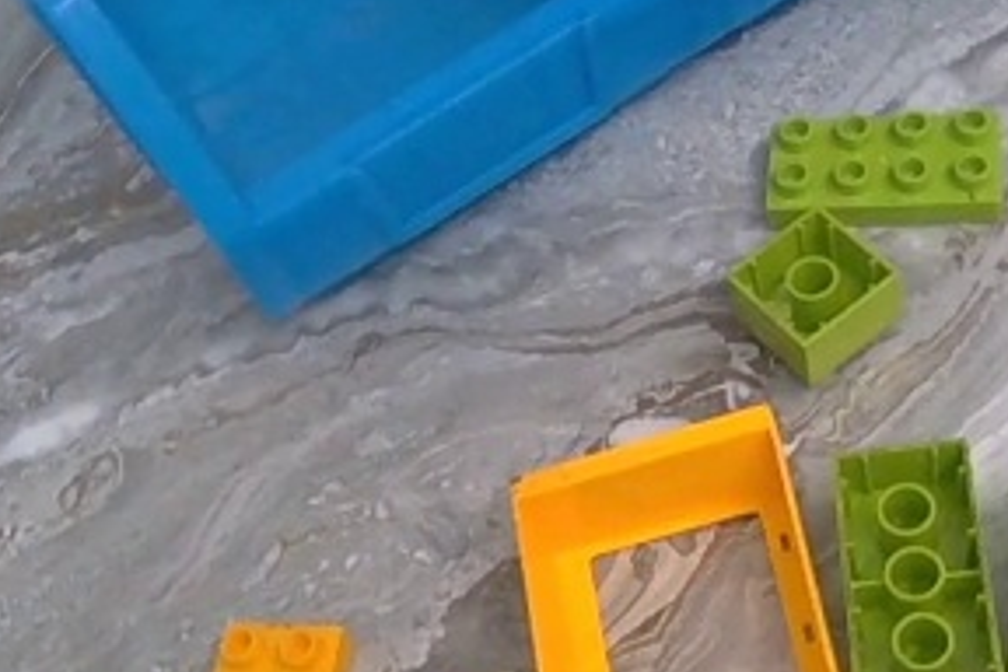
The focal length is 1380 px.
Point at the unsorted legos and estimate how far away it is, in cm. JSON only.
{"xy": [922, 579], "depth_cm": 31.4}
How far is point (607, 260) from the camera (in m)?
0.391
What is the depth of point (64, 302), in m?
0.423
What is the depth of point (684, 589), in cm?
33.8
